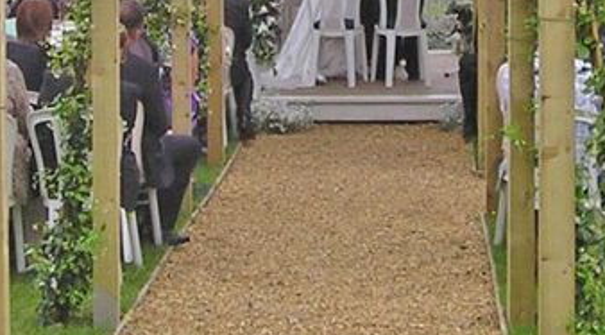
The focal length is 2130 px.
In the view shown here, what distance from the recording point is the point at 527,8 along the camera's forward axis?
322 inches

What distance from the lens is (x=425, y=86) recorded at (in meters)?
16.6

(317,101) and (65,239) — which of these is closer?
(65,239)

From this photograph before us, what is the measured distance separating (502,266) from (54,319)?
232 centimetres

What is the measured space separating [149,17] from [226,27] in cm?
229

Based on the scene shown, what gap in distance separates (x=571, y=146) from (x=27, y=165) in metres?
3.98

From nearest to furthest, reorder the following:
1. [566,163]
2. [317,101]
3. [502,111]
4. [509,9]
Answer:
[566,163], [509,9], [502,111], [317,101]

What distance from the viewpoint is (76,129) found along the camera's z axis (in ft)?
29.1

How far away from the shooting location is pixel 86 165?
28.8ft

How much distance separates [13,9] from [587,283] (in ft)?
21.3

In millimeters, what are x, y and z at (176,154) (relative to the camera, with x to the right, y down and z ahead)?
(-634, -63, 10703)

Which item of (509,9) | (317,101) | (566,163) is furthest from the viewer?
(317,101)

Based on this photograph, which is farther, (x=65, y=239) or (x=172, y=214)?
(x=172, y=214)

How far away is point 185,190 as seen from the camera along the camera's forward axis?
442 inches

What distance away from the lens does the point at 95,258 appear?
853cm

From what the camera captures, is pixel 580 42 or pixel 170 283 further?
pixel 170 283

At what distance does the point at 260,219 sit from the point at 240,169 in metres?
2.10

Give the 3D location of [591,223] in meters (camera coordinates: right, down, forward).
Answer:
(0.87, 0.17, 6.37)

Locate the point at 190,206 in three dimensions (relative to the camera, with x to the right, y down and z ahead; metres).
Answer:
(-0.61, 0.21, 11.61)

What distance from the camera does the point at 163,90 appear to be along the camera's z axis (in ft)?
37.1

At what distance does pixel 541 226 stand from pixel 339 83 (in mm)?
10728

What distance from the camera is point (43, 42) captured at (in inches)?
398

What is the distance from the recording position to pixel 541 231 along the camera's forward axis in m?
6.13
